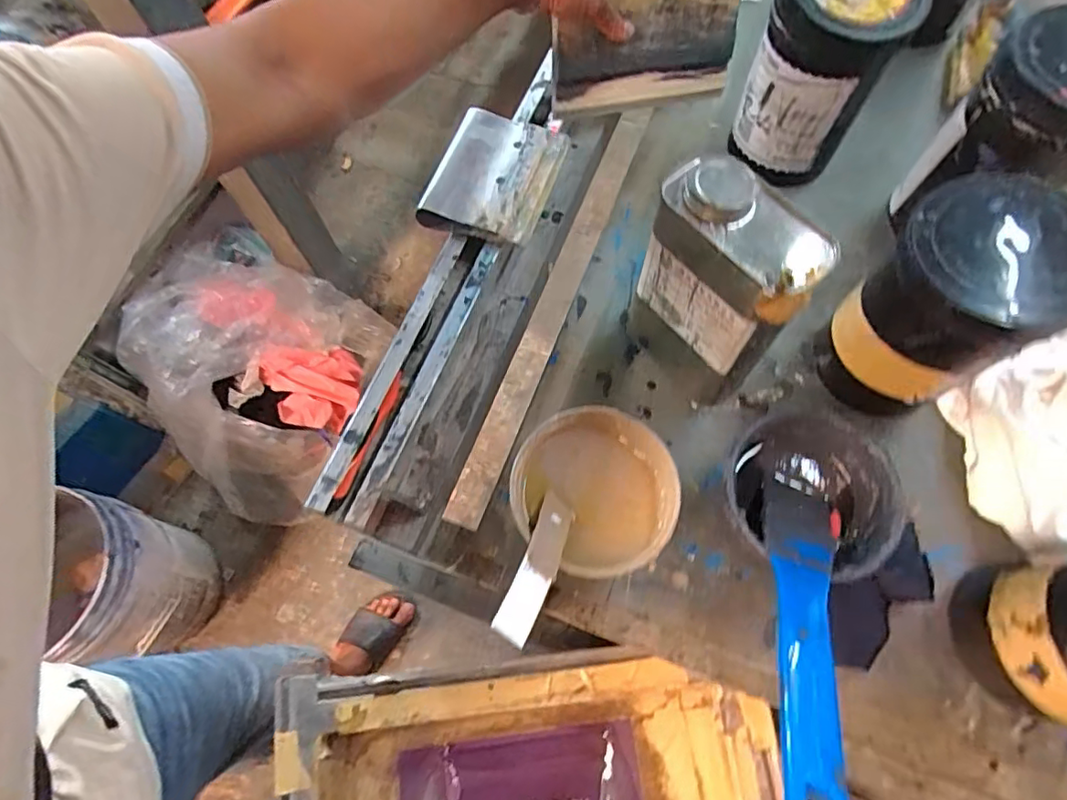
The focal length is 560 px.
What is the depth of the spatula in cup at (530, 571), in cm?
36.8
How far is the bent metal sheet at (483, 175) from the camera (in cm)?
52.1
